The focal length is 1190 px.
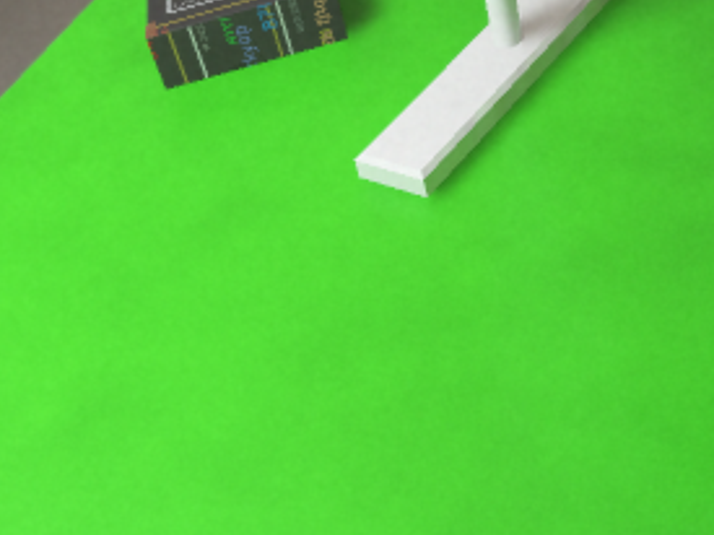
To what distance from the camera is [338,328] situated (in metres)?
0.384

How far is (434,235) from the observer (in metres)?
0.407

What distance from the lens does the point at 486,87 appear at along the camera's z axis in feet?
1.447

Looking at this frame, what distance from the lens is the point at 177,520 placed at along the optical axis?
1.121 ft

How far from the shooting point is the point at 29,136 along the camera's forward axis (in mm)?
511

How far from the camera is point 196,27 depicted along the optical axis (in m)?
0.494

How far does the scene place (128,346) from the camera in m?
0.399

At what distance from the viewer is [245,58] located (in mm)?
507
